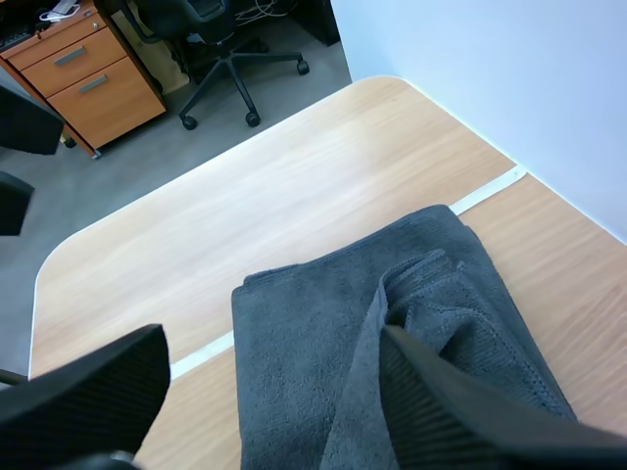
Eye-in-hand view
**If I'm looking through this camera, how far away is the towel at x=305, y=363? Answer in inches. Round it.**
I'd say 10 inches.

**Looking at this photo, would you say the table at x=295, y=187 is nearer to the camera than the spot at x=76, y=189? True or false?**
True

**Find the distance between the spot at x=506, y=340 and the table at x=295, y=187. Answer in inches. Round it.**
Close to 9 inches.

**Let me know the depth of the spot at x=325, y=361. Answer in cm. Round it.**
It's about 26 centimeters away.

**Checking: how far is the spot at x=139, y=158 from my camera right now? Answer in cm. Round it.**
Somewhere near 185 centimeters.

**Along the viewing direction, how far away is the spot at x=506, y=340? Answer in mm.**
Around 200 millimeters.

